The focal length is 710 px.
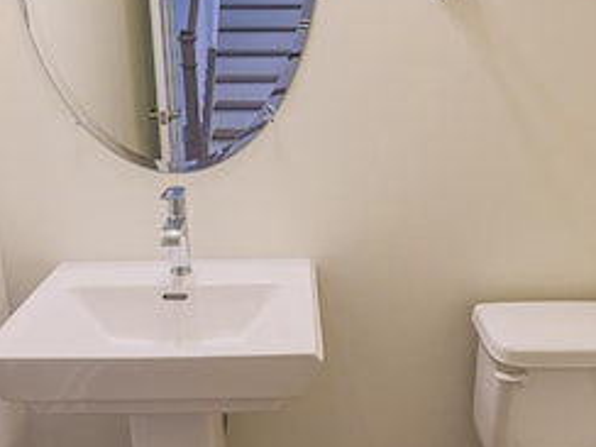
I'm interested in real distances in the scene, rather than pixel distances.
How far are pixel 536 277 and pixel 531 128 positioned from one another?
1.10 ft

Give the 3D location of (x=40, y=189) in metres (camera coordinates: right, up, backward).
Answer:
(-0.54, 0.07, -1.49)

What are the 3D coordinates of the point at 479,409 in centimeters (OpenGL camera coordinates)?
(40, -41, -153)

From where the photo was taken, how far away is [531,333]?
141 centimetres

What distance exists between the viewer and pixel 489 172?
4.86 feet

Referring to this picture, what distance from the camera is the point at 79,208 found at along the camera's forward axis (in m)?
1.51

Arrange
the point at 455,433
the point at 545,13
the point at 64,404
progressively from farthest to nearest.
the point at 455,433 > the point at 545,13 > the point at 64,404

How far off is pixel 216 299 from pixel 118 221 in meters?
0.29

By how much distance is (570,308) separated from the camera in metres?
1.50

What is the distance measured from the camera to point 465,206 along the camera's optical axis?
1505mm

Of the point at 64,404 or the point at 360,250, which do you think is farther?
the point at 360,250

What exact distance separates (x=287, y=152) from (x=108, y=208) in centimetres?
40

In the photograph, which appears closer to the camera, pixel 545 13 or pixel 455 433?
pixel 545 13

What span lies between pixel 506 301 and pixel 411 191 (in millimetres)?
343

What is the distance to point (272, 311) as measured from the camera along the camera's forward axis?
1.35m

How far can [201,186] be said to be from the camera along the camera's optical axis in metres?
1.49

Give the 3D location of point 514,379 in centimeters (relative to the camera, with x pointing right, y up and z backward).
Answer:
(43, -31, -139)

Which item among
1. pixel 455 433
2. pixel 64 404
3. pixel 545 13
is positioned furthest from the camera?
pixel 455 433

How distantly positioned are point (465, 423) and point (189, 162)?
2.95 ft

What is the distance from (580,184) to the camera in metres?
1.49

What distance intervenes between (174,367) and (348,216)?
0.54m

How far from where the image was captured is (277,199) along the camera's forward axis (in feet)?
4.90

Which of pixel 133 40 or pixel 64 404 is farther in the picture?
pixel 133 40
